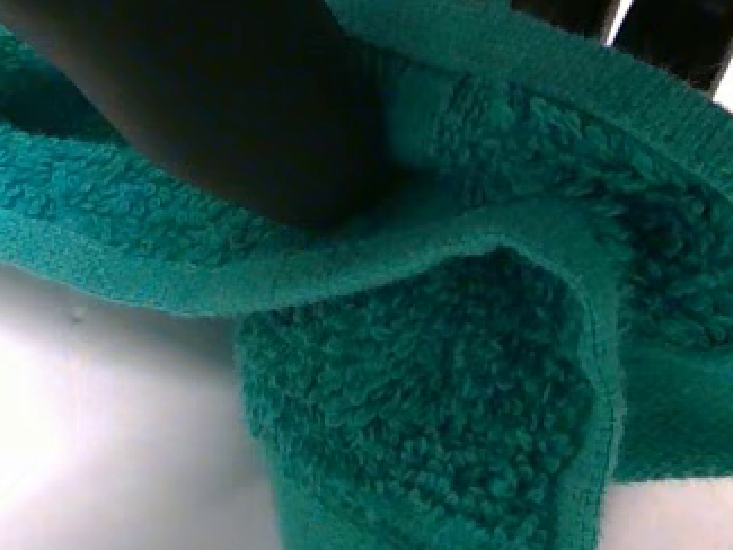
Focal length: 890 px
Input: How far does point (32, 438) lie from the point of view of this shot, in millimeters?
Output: 139 mm or so.
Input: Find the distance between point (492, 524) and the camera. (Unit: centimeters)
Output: 11.4 cm, roughly.
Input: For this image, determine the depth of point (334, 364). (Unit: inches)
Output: Looks like 5.0 in.
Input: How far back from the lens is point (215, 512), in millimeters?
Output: It's 137 mm away.
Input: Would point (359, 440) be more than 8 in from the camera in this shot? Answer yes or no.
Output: No.
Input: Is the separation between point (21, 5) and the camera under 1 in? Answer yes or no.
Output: No.
